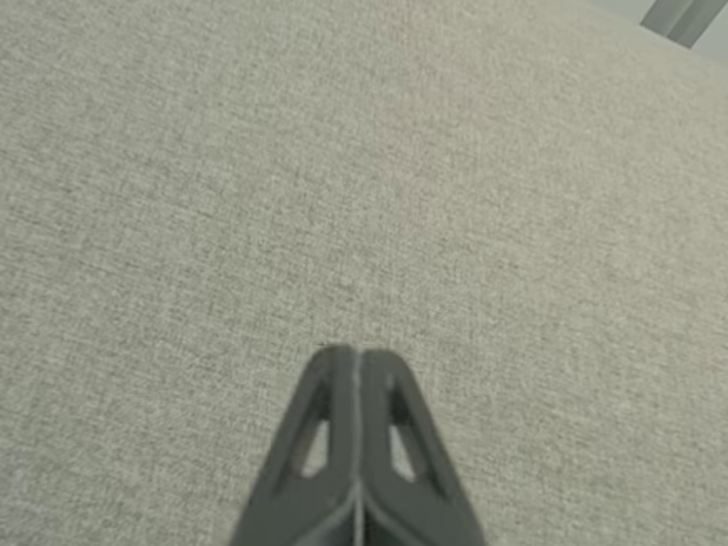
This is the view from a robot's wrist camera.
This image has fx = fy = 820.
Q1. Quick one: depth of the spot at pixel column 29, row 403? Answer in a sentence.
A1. The camera is 16.5 centimeters from the spot at pixel column 29, row 403.

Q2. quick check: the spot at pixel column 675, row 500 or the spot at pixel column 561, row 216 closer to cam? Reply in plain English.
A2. The spot at pixel column 675, row 500, by the look of it.

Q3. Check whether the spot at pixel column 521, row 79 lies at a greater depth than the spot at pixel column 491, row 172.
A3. yes

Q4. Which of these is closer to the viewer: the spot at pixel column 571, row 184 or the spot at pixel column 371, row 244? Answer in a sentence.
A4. Pretty sure it's the spot at pixel column 371, row 244.

